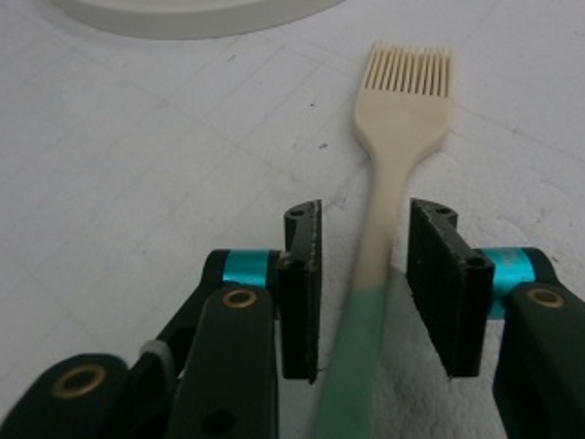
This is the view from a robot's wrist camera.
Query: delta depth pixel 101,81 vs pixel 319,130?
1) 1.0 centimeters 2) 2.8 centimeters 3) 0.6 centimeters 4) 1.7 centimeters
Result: 2
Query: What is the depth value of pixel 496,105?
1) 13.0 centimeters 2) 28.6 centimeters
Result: 1
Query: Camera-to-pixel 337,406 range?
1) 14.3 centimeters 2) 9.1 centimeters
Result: 2
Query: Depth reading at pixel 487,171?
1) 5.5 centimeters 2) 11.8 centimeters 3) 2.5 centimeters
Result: 2
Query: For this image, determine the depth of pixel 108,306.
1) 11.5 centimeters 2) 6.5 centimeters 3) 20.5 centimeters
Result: 1
